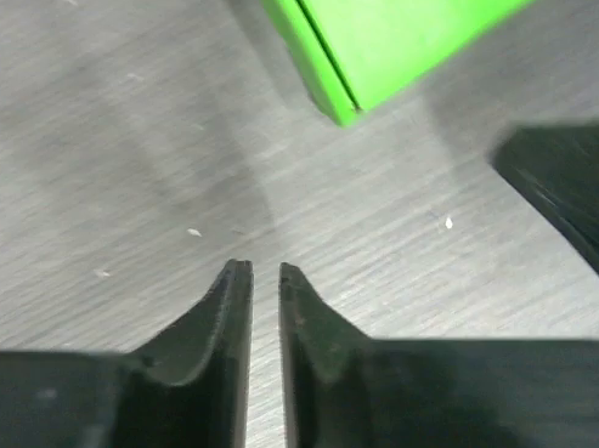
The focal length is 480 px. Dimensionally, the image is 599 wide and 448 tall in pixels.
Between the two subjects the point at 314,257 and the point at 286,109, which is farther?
the point at 314,257

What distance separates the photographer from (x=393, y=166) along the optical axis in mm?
167

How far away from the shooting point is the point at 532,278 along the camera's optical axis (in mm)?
206

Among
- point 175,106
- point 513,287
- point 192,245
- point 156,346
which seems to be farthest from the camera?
point 513,287

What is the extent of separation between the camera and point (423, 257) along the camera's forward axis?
0.614 ft

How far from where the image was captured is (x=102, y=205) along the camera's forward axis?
148 millimetres

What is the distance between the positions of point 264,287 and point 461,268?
0.262 ft

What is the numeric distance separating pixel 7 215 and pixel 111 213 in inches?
1.22

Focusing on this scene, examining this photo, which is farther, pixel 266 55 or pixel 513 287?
pixel 513 287

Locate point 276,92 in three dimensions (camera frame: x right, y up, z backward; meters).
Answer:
(-0.007, 0.040, -0.146)

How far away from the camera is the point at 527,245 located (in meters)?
0.197

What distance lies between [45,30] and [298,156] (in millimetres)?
81

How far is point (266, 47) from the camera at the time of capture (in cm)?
14.0

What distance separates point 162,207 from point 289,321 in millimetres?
75

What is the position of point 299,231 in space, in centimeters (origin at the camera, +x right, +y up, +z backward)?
(0.0, -0.3, -16.9)

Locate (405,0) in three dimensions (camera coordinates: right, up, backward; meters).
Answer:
(0.026, 0.055, -0.117)

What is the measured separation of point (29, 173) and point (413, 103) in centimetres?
12.3

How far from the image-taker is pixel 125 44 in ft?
0.426

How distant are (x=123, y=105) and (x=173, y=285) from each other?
65mm

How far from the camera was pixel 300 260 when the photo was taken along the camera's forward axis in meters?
0.175

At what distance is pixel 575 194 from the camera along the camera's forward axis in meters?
0.121

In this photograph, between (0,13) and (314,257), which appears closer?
(0,13)

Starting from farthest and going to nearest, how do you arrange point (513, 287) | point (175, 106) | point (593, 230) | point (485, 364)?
1. point (513, 287)
2. point (175, 106)
3. point (593, 230)
4. point (485, 364)
